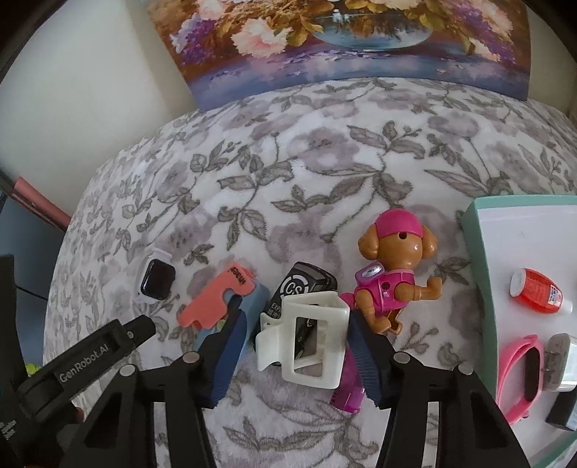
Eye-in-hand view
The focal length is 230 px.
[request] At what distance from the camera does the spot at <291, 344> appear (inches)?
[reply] ~4.4 inches.
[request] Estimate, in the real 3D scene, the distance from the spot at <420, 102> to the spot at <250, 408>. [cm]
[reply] ~35.8 centimetres.
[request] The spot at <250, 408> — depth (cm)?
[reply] ~12.7 centimetres.
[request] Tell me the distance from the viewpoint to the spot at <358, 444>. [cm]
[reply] ~9.5 centimetres.
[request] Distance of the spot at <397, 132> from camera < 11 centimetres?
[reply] No.
